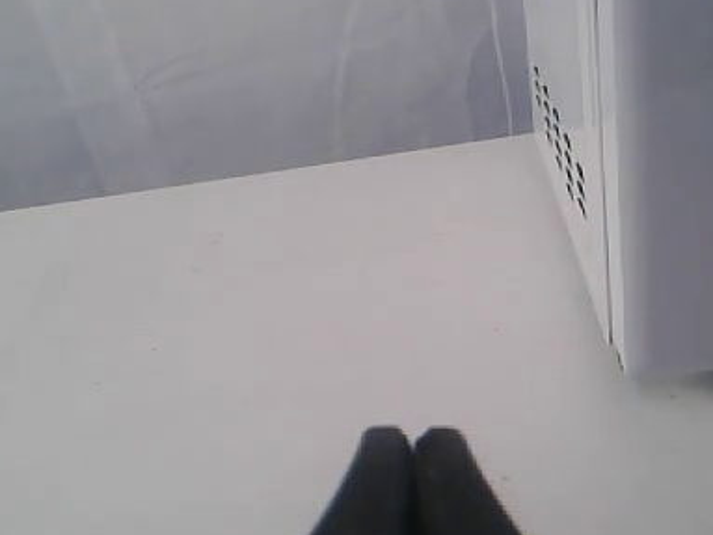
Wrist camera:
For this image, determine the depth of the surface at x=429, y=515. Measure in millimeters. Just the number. 94
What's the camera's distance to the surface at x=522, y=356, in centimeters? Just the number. 41.1
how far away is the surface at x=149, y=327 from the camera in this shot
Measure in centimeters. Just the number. 49.1
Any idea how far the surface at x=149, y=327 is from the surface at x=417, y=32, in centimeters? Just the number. 27.3
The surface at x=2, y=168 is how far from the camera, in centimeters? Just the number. 71.1
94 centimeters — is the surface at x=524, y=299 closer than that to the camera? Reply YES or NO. YES
